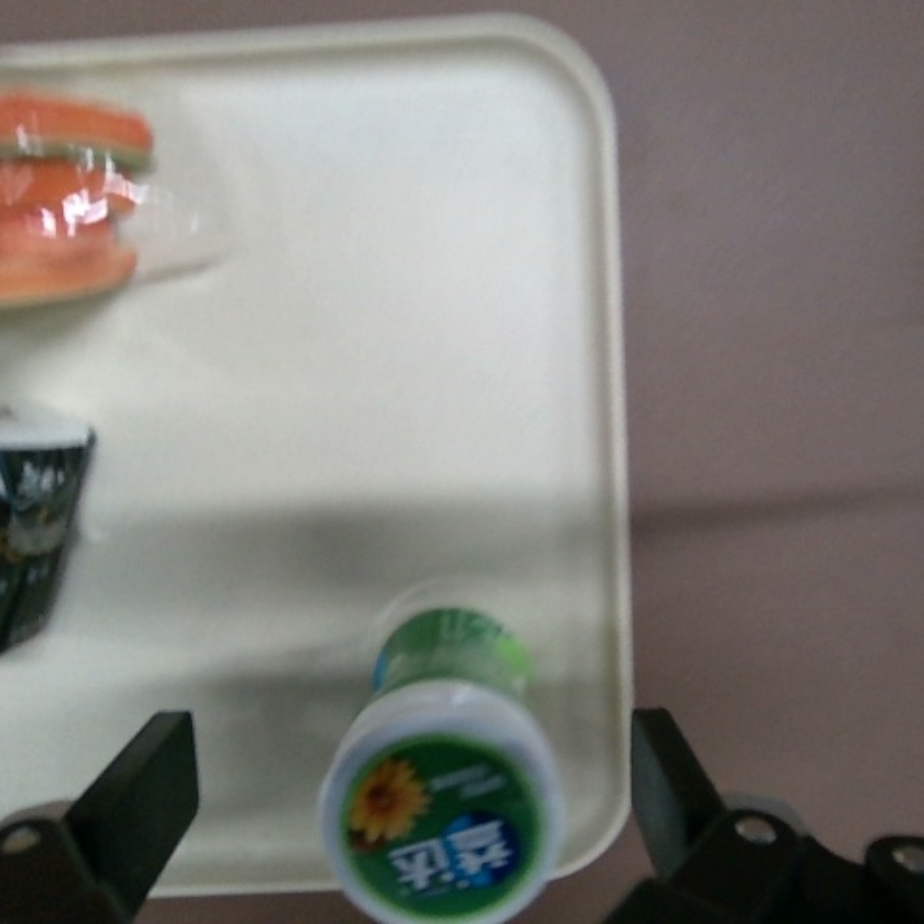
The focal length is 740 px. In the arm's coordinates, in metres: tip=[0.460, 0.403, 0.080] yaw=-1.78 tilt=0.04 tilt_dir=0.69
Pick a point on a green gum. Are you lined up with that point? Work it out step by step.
Green gum: pixel (439, 815)
Going straight down, the gripper lands at: (424, 698)
Offset right in the image ~ 0.003 m
Offset up in the image ~ -0.024 m
Image right, in the arm's axes = (cos(yaw), sin(yaw)) = (cos(-1.78), sin(-1.78)) = (-0.208, -0.978)
Image up, in the arm's axes = (-sin(yaw), cos(yaw)) = (0.978, -0.208)
Move = offset right * image right + offset up * image up = 0.003 * (-0.208, -0.978) + (-0.024) * (0.978, -0.208) = (-0.024, 0.002) m
Target = tip + move = (0.460, 0.403) + (-0.024, 0.002) = (0.436, 0.405) m
Distance to move = sqrt((-0.024)**2 + 0.002**2) = 0.024 m
Lined up (within 0.02 m)? 0.024 >= 0.02, so no
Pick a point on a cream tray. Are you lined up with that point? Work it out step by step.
Cream tray: pixel (418, 291)
Going straight down, the gripper lands at: (424, 698)
Offset right in the image ~ -0.007 m
Offset up in the image ~ 0.099 m
Image right, in the arm's axes = (cos(yaw), sin(yaw)) = (cos(-1.78), sin(-1.78)) = (-0.208, -0.978)
Image up, in the arm's axes = (-sin(yaw), cos(yaw)) = (0.978, -0.208)
Move = offset right * image right + offset up * image up = -0.007 * (-0.208, -0.978) + 0.099 * (0.978, -0.208) = (0.098, -0.014) m
Target = tip + move = (0.460, 0.403) + (0.098, -0.014) = (0.558, 0.389) m
Distance to move = sqrt(0.098**2 + (-0.014)**2) = 0.099 m
Lined up (within 0.02 m)? 0.099 >= 0.02, so no
